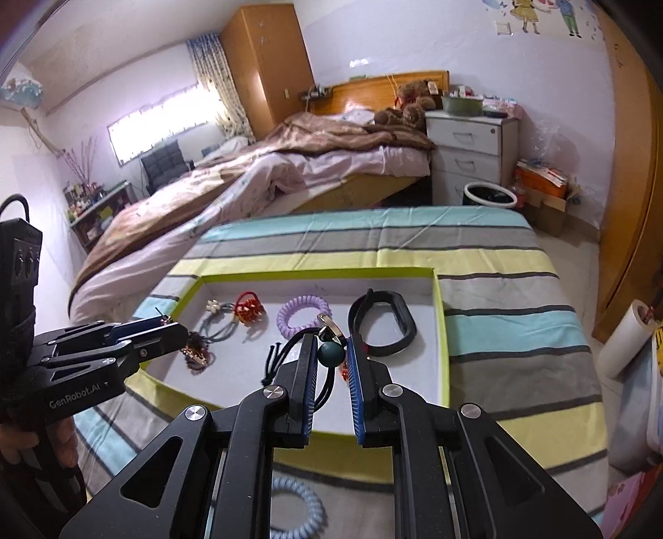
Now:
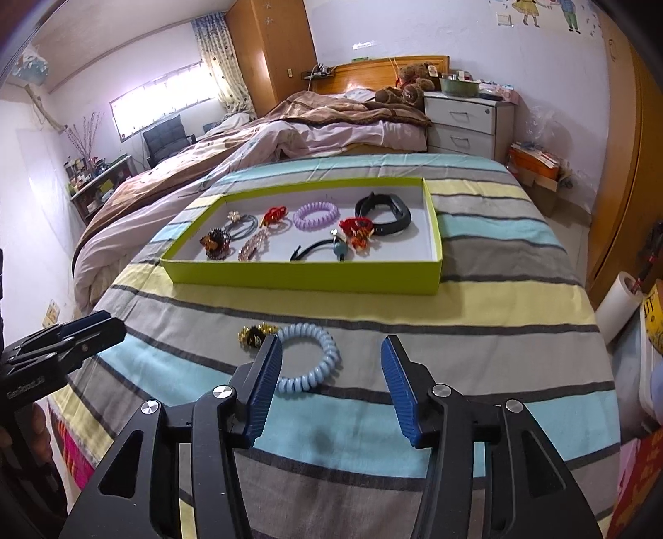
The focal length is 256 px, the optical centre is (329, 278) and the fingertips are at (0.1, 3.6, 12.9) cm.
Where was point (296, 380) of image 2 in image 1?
[283, 535]
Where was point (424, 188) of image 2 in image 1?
[433, 281]
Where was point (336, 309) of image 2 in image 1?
[323, 461]
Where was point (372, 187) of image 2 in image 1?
[371, 279]
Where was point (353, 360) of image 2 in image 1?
[339, 517]
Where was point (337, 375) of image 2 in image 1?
[322, 531]
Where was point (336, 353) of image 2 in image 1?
[320, 514]
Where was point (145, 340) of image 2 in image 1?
[135, 450]
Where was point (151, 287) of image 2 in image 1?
[135, 384]
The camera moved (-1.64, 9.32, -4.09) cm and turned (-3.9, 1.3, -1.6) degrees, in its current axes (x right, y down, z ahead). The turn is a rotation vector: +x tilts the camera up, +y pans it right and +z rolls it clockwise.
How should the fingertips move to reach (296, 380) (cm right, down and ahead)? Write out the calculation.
In image 1: (283, 535)
Lens distortion: too large to triangulate
Depth by eye ≈ 14.7 cm
Right of the camera ≈ -2.0 cm
Down from the camera ≈ 6.2 cm
From the fingertips = (right, down, depth) − fingertips = (-2.0, 6.2, 14.7) − (0.1, 3.6, 12.9) = (-2.1, 2.6, 1.8) cm
Between the fingers? no
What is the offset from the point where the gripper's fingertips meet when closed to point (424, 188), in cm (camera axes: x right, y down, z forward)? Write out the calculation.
In image 1: (433, 281)
Lens distortion: too large to triangulate
Depth by eye ≈ 26.1 cm
Right of the camera ≈ 10.7 cm
Down from the camera ≈ -10.1 cm
From the fingertips = (right, down, depth) − fingertips = (10.7, -10.1, 26.1) − (0.1, 3.6, 12.9) = (10.6, -13.7, 13.2) cm
Between the fingers? no
